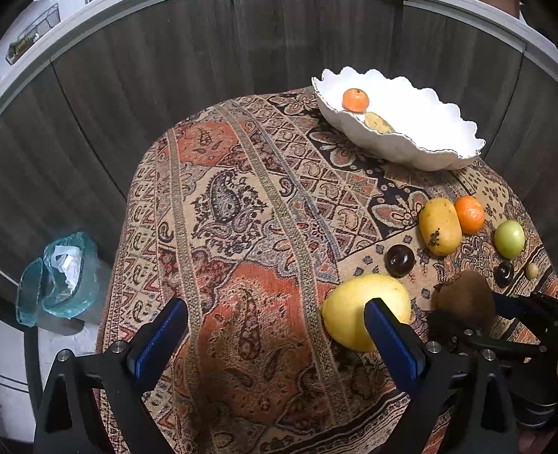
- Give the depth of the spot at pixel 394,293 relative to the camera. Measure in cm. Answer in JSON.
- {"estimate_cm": 12.7}
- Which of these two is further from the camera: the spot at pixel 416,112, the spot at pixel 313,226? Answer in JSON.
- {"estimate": "spot at pixel 416,112"}
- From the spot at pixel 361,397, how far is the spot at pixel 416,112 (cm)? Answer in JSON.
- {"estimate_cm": 44.7}
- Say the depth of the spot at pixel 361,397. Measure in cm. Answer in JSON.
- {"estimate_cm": 12.3}
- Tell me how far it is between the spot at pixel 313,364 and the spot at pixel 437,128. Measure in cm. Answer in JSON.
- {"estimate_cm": 40.8}
